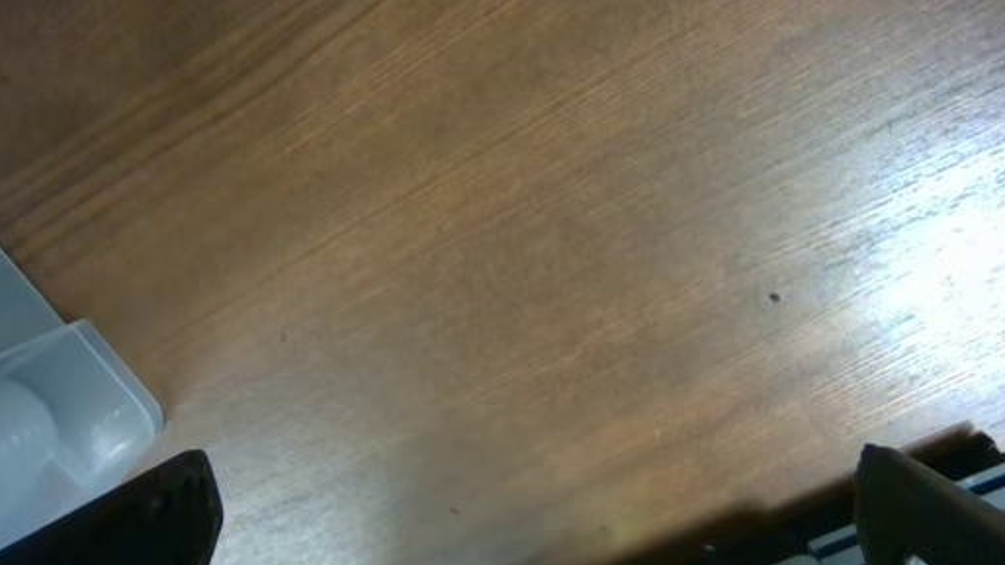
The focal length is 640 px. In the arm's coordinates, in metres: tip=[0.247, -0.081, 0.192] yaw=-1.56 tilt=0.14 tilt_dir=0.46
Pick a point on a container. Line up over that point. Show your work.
Container: pixel (0, 415)
Where the gripper would land: (552, 197)
Gap right in the picture: about -0.290 m
Gap up in the picture: about -0.120 m
Picture right, in the arm's axes = (cos(yaw), sin(yaw)) = (cos(-1.56), sin(-1.56)) = (0.011, -1.000)
Picture up, in the arm's axes = (-sin(yaw), cos(yaw)) = (1.000, 0.011)
Move = gap right * picture right + gap up * picture up = -0.290 * (0.011, -1.000) + (-0.120) * (1.000, 0.011) = (-0.123, 0.289) m
Target = tip + move = (0.247, -0.081) + (-0.123, 0.289) = (0.124, 0.208) m
Length of the move = sqrt((-0.123)^2 + 0.289^2) = 0.314 m
Already lined up (within 0.02 m)? 0.314 >= 0.02, so no
